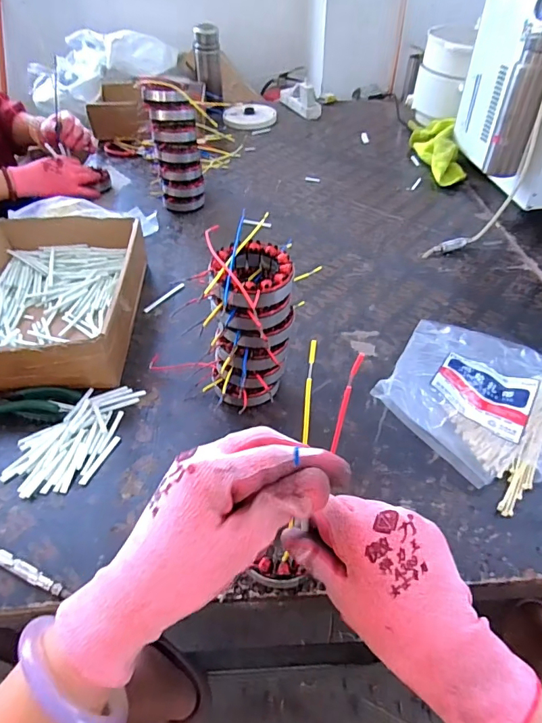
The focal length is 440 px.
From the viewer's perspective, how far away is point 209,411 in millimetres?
566

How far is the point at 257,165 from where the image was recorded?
1080 millimetres

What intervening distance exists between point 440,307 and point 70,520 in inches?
23.51

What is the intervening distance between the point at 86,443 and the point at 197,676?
41.6cm

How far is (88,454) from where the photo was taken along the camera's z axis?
50.7 cm

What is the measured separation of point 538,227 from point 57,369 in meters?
0.889

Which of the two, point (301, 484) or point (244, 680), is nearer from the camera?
point (301, 484)

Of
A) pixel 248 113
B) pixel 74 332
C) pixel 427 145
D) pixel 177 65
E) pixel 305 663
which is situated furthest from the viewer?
pixel 177 65

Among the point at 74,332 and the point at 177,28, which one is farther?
the point at 177,28

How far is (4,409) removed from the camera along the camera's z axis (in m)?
0.537

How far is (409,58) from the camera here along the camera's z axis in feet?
4.319

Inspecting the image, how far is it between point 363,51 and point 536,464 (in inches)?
55.31

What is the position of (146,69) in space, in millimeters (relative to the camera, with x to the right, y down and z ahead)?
(-383, -895, 1351)

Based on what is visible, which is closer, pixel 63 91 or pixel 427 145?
pixel 427 145

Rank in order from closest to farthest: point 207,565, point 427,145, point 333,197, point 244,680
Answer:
point 207,565, point 244,680, point 333,197, point 427,145

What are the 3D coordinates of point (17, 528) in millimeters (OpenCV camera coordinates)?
(-261, 172, 454)

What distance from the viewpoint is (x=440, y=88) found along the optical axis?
115.3 centimetres

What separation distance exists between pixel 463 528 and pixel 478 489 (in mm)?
50

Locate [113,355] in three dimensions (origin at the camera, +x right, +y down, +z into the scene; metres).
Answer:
(-0.204, -0.008, 0.569)

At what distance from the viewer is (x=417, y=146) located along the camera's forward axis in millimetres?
1117

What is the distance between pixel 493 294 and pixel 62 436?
674 millimetres

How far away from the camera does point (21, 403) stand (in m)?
0.543

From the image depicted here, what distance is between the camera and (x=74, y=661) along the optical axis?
0.201 meters
